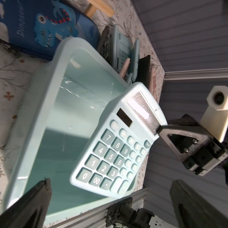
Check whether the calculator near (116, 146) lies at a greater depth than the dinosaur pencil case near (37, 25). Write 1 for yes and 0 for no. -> 0
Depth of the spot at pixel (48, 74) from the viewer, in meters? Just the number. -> 0.137
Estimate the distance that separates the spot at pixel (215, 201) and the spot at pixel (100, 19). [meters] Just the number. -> 0.881
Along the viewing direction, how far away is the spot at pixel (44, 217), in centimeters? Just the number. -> 8.8
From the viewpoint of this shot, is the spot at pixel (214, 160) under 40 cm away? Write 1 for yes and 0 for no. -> 1
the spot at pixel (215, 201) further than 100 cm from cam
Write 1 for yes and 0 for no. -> 0
